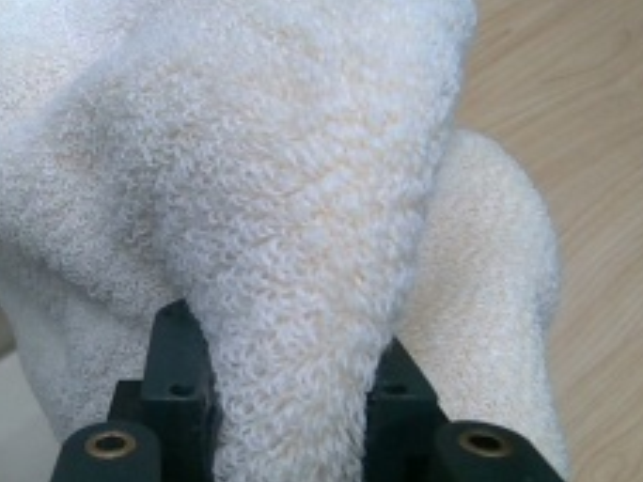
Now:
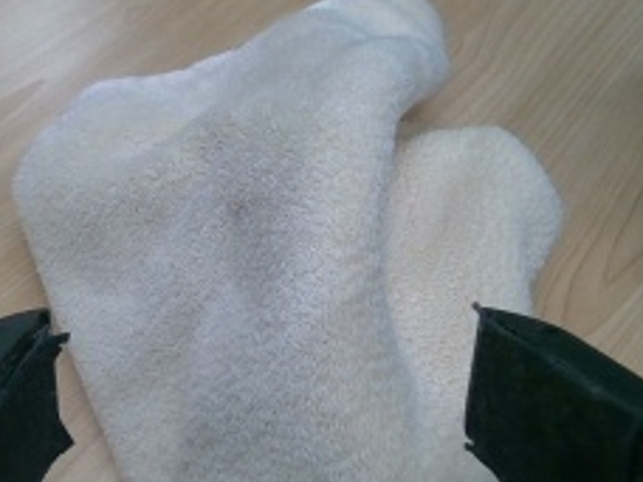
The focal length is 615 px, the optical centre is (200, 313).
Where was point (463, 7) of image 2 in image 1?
out of view
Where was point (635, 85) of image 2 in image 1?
out of view
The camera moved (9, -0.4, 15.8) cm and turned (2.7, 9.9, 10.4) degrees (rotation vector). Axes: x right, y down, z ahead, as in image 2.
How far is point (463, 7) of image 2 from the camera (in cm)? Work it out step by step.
In image 1: out of view, so can't triangulate
Estimated depth ~ 36.1 cm
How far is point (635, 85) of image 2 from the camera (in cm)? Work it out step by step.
In image 1: out of view, so can't triangulate
Estimated depth ~ 33.2 cm
